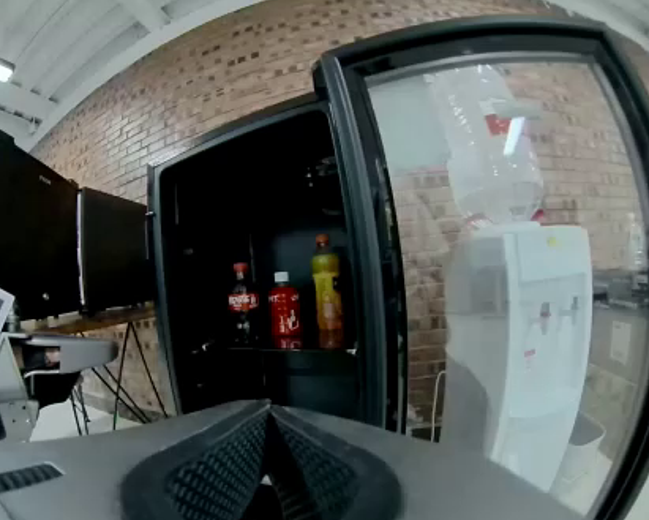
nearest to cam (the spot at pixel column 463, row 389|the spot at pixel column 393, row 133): the spot at pixel column 393, row 133
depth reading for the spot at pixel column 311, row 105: 30.9 centimetres
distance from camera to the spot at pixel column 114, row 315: 60.2 centimetres
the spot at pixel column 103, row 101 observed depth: 108.8 centimetres
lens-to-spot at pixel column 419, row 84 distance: 23.8 centimetres
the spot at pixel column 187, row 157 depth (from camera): 34.8 centimetres
